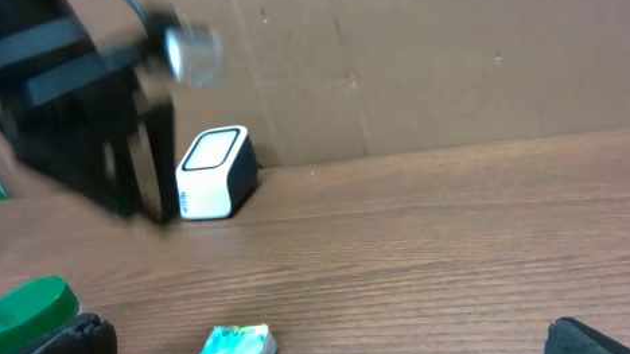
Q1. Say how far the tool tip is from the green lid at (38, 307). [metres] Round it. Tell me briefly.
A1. 0.34 metres, roughly.

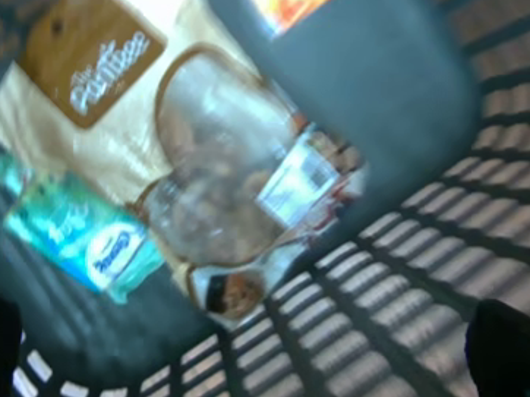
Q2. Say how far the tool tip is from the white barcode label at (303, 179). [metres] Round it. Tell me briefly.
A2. 0.21 metres, roughly.

